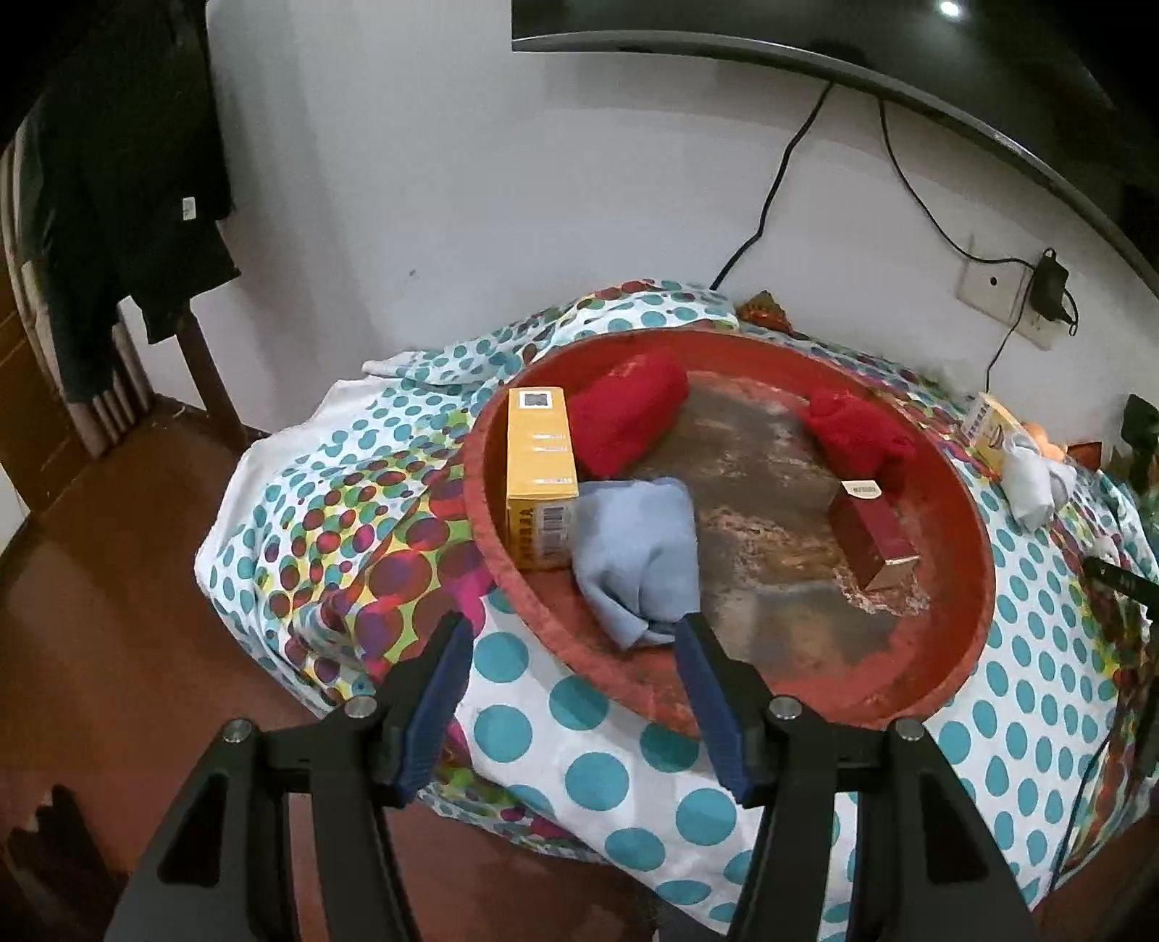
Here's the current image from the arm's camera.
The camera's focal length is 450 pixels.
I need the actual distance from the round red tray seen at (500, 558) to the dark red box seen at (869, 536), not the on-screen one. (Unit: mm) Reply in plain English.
The estimated distance from the dark red box seen at (869, 536) to the round red tray seen at (500, 558) is 194 mm.
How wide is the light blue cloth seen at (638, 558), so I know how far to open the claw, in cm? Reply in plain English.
The light blue cloth seen at (638, 558) is approximately 5.5 cm in width.
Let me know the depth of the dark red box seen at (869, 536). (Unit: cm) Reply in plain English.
Looking through the camera, the dark red box seen at (869, 536) is about 20.5 cm away.
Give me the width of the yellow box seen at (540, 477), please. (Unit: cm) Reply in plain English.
From the image, the width of the yellow box seen at (540, 477) is estimated at 3.1 cm.
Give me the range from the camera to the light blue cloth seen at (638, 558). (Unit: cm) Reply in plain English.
The camera is separated from the light blue cloth seen at (638, 558) by 16.9 cm.
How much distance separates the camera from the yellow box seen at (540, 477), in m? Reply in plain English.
The depth of the yellow box seen at (540, 477) is 0.192 m.
